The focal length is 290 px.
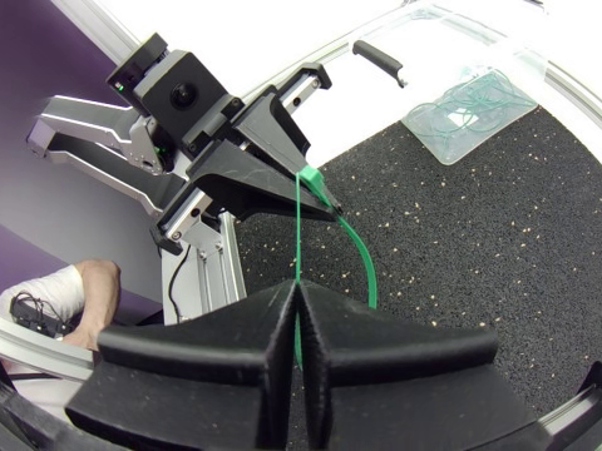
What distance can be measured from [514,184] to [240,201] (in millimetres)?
357

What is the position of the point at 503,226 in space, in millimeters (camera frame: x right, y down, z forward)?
(257, 4, 296)

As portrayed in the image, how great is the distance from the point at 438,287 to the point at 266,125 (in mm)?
279

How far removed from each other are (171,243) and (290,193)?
9.5 cm

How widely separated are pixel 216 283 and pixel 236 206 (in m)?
0.321

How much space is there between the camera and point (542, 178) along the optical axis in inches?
11.22

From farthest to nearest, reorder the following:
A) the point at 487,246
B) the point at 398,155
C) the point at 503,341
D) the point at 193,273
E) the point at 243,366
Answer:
the point at 193,273 → the point at 398,155 → the point at 487,246 → the point at 503,341 → the point at 243,366

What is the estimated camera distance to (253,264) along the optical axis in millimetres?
465

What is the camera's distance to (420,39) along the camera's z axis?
35.1 centimetres

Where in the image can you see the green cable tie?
(370, 272)

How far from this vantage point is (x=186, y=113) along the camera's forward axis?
0.158m

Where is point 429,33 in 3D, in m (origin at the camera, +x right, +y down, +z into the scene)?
(0.207, -0.304, 0.344)

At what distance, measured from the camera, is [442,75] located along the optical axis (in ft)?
0.734

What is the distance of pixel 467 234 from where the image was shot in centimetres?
31.8

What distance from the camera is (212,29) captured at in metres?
0.560

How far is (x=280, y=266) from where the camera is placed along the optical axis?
0.438 m

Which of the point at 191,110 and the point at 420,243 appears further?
the point at 420,243

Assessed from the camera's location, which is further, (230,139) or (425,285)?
(425,285)
